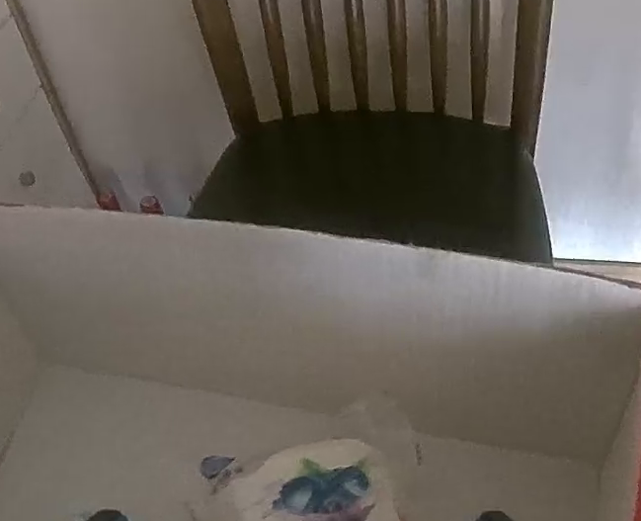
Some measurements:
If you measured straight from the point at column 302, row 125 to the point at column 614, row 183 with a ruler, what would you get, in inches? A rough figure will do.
19 inches
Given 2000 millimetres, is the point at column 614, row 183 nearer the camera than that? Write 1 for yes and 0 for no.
1
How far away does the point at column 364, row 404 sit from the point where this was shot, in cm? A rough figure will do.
30 centimetres
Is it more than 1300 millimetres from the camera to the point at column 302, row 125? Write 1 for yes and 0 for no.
0
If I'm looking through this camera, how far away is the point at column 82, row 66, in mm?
1064 millimetres
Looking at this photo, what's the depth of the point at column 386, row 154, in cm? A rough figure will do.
94 centimetres
